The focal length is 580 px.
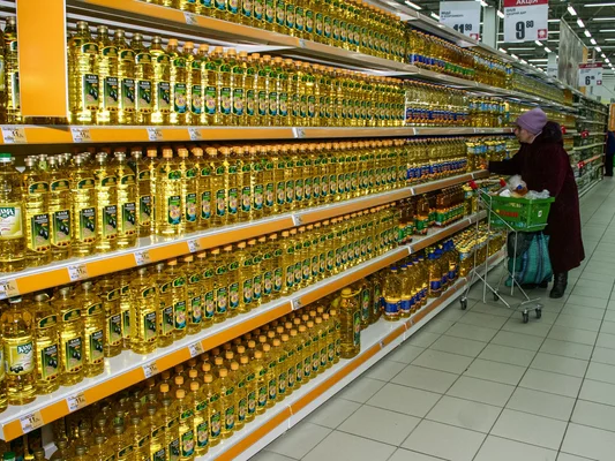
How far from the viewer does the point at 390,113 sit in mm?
4708

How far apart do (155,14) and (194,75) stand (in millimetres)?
428

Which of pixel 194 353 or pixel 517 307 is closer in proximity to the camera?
pixel 194 353

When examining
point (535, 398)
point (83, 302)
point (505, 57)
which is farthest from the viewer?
point (505, 57)

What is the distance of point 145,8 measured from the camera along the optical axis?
2.24m

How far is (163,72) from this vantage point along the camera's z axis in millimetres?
2517

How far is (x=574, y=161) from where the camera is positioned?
45.9ft

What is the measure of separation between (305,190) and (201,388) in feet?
4.54

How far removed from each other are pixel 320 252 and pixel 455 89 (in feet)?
12.2

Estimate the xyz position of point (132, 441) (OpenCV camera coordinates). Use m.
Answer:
(-0.73, 0.88, 2.44)

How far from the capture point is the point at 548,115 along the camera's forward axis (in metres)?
12.3

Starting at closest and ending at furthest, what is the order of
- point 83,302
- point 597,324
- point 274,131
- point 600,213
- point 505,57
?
1. point 83,302
2. point 274,131
3. point 597,324
4. point 505,57
5. point 600,213

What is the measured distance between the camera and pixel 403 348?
4774 mm

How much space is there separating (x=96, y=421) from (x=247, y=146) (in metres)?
1.54

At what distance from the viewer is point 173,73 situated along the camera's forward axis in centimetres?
256

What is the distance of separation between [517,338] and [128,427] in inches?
144

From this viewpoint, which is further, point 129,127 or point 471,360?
point 471,360

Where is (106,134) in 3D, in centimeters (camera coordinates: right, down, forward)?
(-74, -35, 215)

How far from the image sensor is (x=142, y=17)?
8.22 ft

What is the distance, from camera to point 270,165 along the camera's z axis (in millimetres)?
3253

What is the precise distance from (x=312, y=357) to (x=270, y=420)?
61 cm

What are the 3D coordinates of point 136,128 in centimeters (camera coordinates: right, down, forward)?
(-67, -40, 228)
